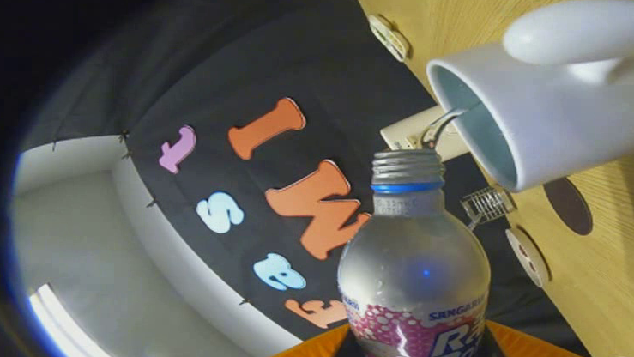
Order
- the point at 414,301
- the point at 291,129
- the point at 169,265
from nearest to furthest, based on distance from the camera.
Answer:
the point at 414,301, the point at 291,129, the point at 169,265

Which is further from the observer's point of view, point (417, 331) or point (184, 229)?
point (184, 229)

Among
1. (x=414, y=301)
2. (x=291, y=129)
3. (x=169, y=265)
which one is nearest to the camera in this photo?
(x=414, y=301)

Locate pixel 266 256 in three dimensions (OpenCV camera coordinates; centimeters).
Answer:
(-22.9, 36.1, 115.0)

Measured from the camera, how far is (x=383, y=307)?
87 millimetres

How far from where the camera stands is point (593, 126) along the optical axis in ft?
0.236

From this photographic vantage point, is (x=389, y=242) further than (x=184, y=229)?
No

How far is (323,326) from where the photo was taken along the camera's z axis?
1244 mm

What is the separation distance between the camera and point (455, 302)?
3.19 inches

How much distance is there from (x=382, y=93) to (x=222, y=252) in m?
0.989

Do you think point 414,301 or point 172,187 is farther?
point 172,187

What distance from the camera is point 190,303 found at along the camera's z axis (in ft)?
5.174

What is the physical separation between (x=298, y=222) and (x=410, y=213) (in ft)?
3.238

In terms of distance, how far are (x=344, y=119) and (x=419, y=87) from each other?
0.263 meters

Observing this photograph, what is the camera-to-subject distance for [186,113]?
101.9 cm

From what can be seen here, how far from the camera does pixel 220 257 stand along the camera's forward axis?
1.213m

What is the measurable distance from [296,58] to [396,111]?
39.6cm

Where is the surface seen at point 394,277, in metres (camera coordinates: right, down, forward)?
(0.025, 0.039, 0.088)

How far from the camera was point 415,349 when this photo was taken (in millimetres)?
85

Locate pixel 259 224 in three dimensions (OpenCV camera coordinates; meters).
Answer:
(-0.236, 0.198, 1.105)

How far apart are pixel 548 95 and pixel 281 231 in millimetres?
1076

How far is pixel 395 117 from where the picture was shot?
860mm

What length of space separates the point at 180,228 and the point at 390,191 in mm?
1333
